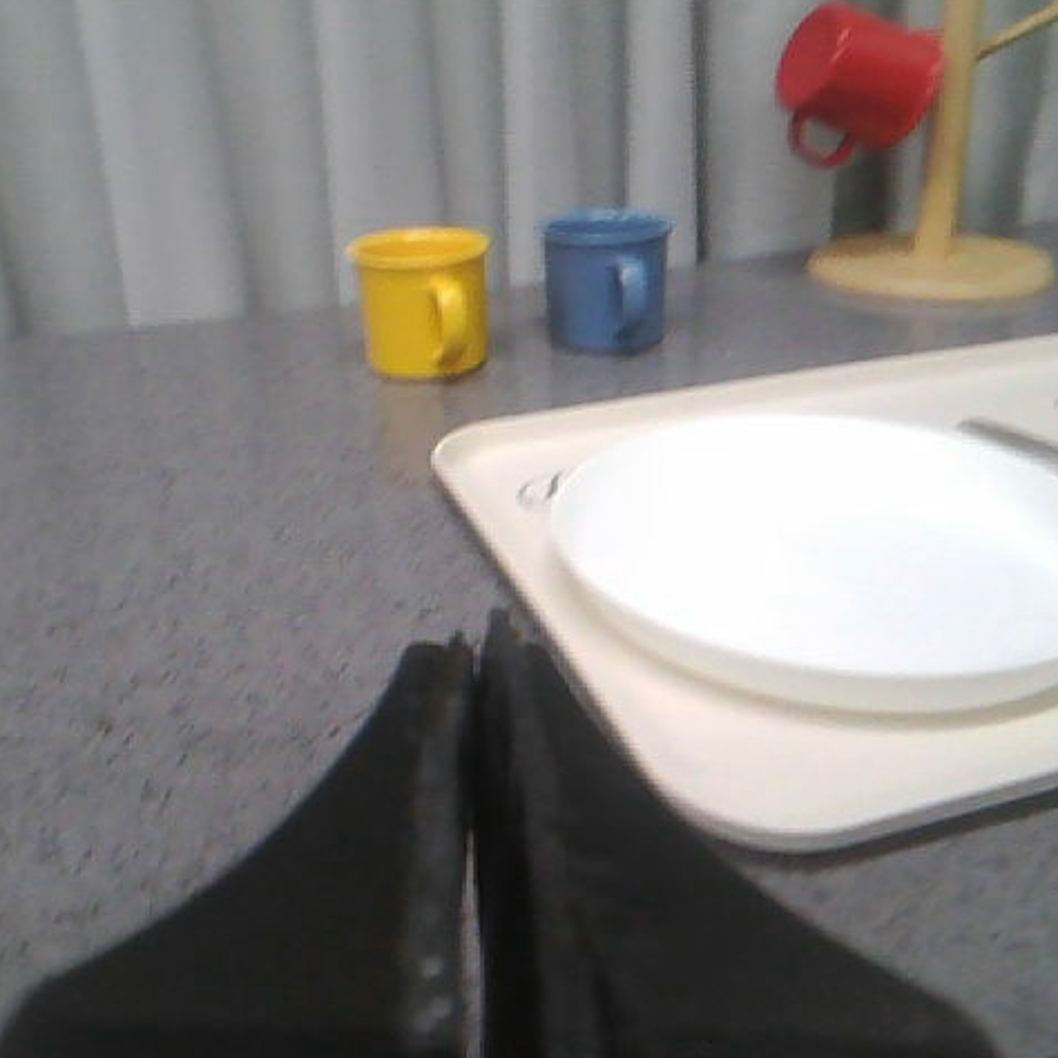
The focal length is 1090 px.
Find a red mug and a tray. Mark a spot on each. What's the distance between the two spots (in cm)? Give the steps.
Red mug: pixel (860, 74), depth ≈ 63.6 cm
Tray: pixel (764, 773), depth ≈ 28.2 cm
Offset across the image ≈ 34.0 cm
Depth offset = 63.6 - 28.2 = 35.4 cm
Total distance = √(offset across the image² + depth offset²) = √(34.0² + 35.4²) = 49.1 cm
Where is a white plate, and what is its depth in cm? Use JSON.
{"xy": [864, 565], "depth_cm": 37.4}
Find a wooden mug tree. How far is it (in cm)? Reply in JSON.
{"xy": [934, 264], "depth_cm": 71.7}
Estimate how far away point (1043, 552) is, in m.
0.37
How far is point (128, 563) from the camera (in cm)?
40.9
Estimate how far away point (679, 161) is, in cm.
76.6
